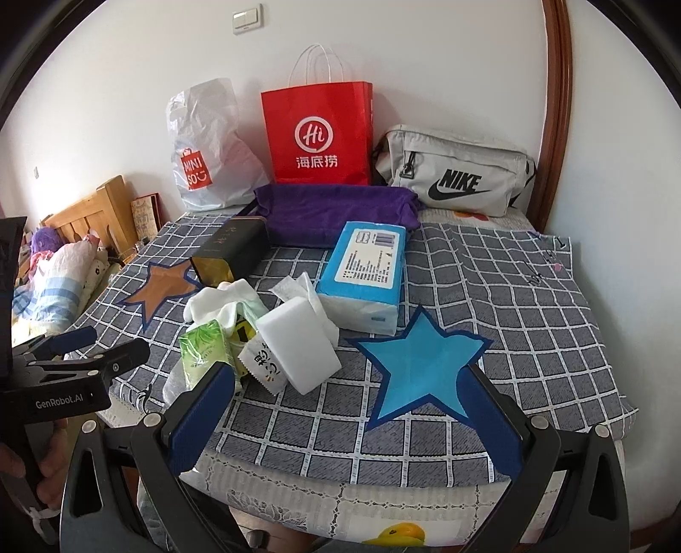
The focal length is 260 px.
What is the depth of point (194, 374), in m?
0.214
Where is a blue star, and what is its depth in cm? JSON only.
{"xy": [419, 363], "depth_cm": 26.4}
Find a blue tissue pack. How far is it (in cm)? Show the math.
Pixel: (360, 283)
Endpoints: (324, 271), (401, 281)
Apparent size = sqrt((401 - 324)^2 + (281 - 271)^2) = 78 px
Actual size: about 8.8 cm
Distance = focal length * actual size / apparent size = 260 * 8.8 / 78 = 29.3 cm
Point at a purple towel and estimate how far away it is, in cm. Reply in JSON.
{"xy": [306, 215], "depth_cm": 51.5}
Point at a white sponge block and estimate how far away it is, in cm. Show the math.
Pixel: (292, 331)
Endpoints: (277, 358), (323, 331)
Apparent size = sqrt((323 - 277)^2 + (358 - 331)^2) = 53 px
Actual size: about 4.8 cm
Distance = focal length * actual size / apparent size = 260 * 4.8 / 53 = 23.5 cm
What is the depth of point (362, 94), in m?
0.423
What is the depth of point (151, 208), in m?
0.748
